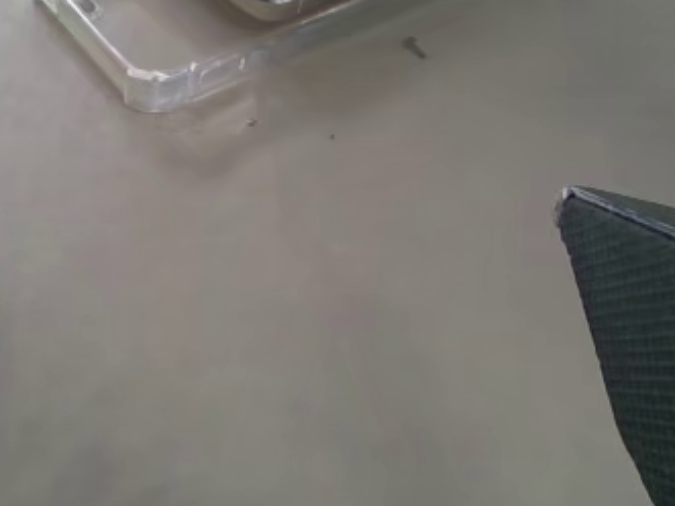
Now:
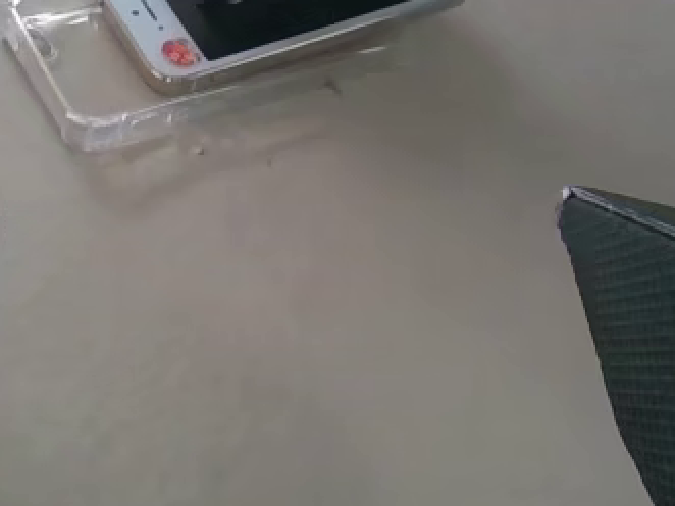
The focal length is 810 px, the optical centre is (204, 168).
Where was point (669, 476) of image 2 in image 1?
on the gripper
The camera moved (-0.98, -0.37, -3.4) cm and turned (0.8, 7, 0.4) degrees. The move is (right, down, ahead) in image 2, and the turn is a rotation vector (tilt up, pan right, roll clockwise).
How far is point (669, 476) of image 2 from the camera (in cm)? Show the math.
In image 1: it moves with the camera, so can't triangulate
Depth ≈ 7.8 cm
